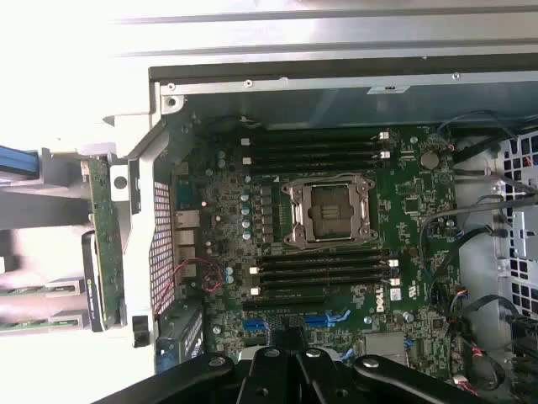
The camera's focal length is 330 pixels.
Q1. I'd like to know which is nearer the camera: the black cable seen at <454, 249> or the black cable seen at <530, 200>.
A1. the black cable seen at <530, 200>

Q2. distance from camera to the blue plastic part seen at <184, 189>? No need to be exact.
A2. 35 cm

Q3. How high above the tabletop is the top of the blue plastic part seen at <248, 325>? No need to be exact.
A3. 2 cm

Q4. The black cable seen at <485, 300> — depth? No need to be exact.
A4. 35 cm

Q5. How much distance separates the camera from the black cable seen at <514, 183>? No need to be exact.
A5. 36 cm

